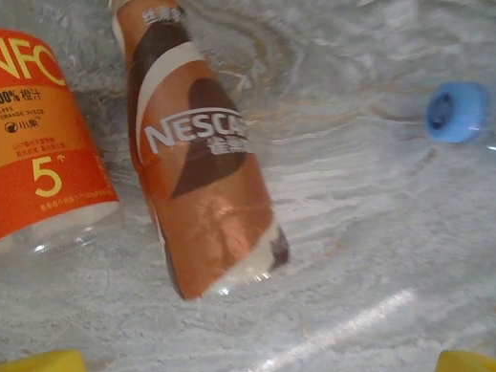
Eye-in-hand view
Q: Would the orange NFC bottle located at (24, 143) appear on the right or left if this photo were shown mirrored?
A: right
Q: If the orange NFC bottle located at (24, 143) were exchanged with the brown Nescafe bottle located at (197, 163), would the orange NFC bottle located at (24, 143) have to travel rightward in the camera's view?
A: yes
